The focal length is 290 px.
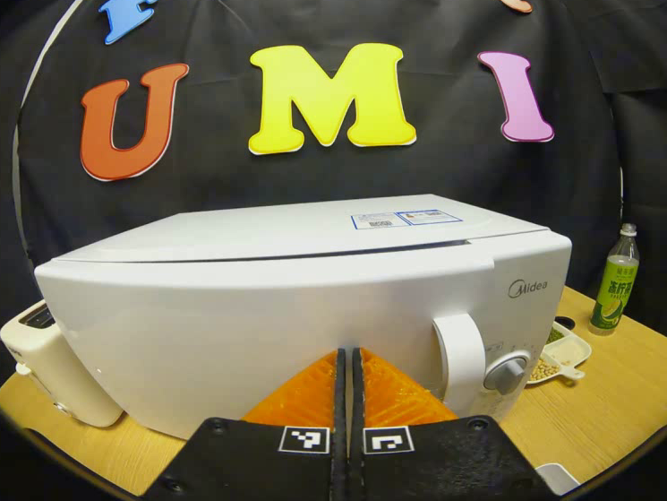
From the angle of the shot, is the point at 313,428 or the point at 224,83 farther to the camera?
the point at 224,83

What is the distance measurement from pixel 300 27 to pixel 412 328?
693 mm

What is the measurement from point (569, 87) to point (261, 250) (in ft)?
2.957

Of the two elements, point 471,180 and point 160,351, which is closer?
point 160,351

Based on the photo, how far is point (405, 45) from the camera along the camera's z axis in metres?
0.478

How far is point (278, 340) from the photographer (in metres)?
0.142

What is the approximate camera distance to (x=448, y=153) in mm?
531

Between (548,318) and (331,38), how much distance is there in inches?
26.78

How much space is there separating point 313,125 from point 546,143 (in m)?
0.566

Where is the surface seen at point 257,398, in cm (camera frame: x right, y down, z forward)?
(-5.0, 10.9, 15.8)

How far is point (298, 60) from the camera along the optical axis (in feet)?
1.560

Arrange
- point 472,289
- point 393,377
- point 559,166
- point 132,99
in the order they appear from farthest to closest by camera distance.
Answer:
point 559,166 > point 132,99 > point 472,289 > point 393,377

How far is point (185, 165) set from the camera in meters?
0.497

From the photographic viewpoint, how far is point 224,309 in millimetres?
136

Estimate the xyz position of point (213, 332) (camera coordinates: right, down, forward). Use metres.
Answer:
(-0.065, 0.052, 0.140)

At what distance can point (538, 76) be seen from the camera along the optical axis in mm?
464

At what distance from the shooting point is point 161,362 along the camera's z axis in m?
0.149

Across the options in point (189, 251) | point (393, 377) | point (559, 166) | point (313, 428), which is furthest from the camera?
point (559, 166)

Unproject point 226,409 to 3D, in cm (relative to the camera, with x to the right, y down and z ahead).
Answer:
(-7.7, 12.7, 16.2)

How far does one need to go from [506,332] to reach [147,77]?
778 mm

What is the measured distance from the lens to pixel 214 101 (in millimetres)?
477

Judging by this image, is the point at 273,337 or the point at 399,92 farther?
the point at 399,92

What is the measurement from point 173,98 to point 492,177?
2.377 feet
